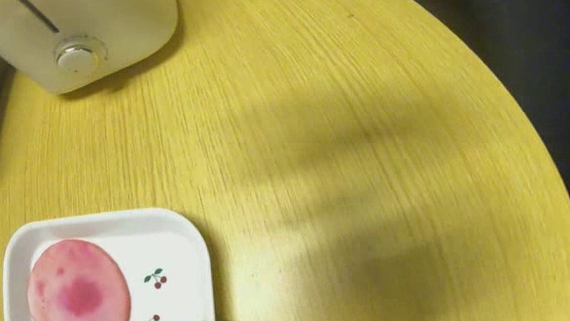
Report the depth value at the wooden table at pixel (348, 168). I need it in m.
0.155 m

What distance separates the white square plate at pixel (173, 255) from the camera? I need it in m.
0.145 m

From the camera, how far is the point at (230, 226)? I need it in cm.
14.9 cm

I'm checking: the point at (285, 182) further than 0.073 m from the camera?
yes

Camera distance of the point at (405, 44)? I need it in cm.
19.6 cm

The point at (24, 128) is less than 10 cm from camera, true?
no

